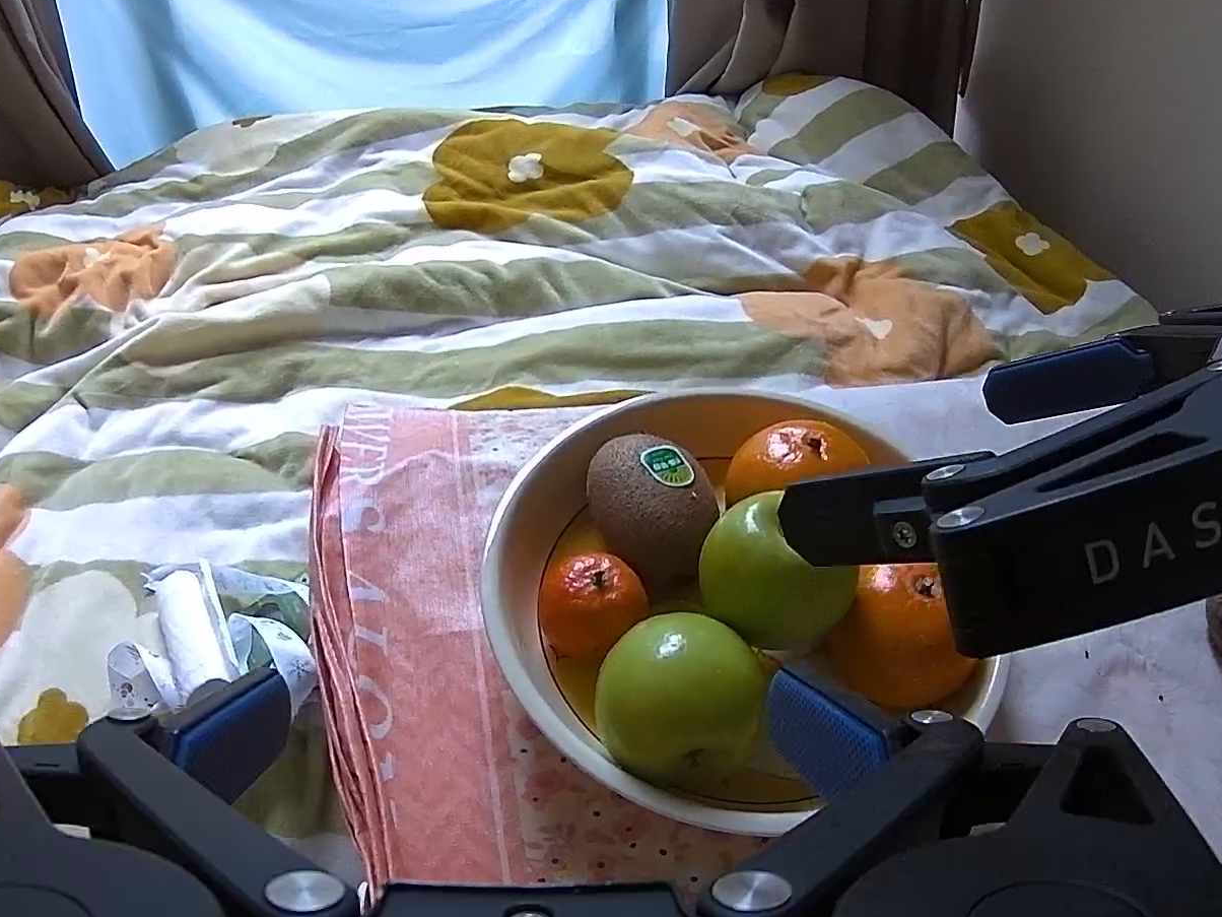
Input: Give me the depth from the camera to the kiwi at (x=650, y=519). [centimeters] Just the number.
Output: 27
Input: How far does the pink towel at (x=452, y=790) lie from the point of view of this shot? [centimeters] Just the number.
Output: 24
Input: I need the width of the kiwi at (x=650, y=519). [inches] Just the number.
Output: 2
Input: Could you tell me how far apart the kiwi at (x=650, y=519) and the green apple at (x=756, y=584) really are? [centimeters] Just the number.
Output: 6
